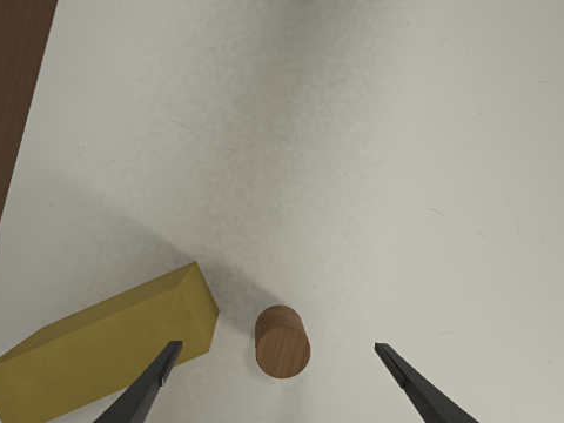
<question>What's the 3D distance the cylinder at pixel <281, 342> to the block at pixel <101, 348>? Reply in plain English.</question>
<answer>I get 12.7 centimetres.</answer>
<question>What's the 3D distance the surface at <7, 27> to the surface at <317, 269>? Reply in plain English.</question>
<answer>I get 135.2 centimetres.</answer>
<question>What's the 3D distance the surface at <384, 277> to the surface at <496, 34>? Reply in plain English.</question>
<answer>I get 22.9 centimetres.</answer>
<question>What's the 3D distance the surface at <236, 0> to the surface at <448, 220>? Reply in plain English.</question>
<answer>I get 26.1 centimetres.</answer>
